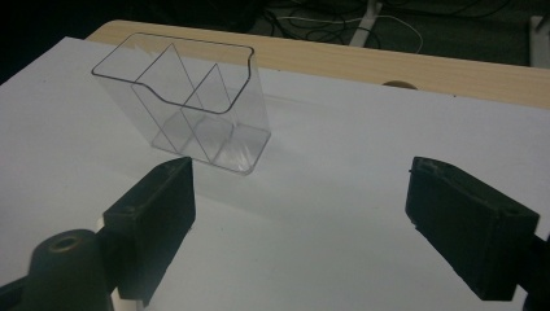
Operator: Before I pick it up, is the organizer at [180, 82] wider than 21 cm? (Y/N)
Robot: N
